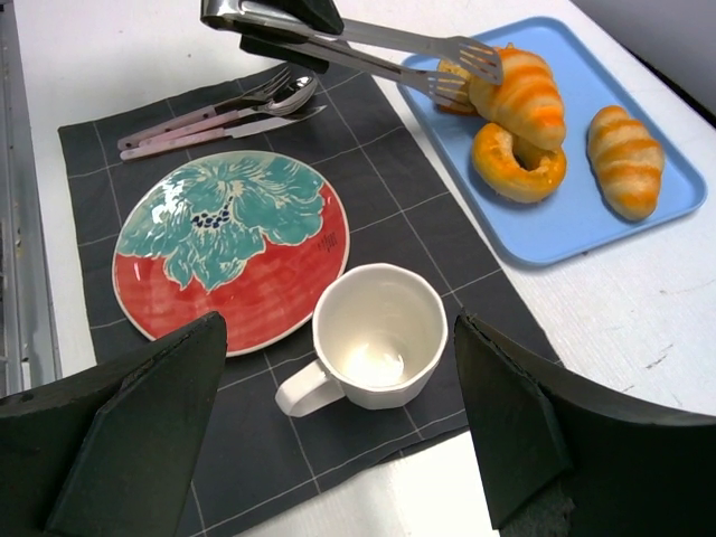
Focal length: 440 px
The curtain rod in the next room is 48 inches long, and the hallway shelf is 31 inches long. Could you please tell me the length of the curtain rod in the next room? 48 inches
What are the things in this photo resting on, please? A white tabletop, partly covered by a dark checked cloth.
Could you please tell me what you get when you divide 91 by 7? It is 13.
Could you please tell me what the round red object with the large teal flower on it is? It is a decorated plate.
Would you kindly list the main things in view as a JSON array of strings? ["plate", "mug", "fork", "spoon", "knife", "placemat", "tray", "bread rolls", "ring-shaped bread", "tongs", "gripper fingers"]
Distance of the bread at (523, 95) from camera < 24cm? nope
